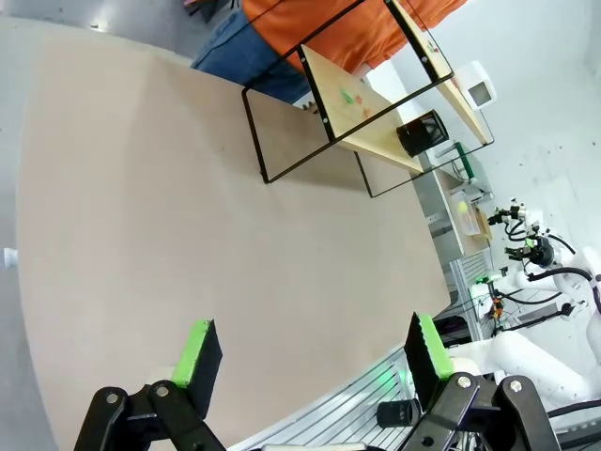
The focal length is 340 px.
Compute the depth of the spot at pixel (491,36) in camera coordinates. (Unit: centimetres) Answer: The depth is 212.6 cm.
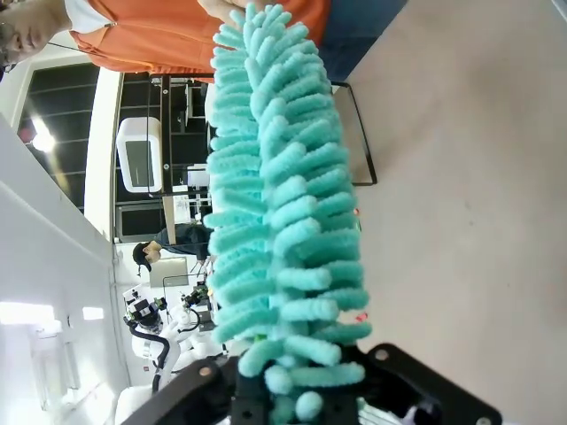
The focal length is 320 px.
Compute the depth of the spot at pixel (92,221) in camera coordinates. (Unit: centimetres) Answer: The depth is 491.8 cm.
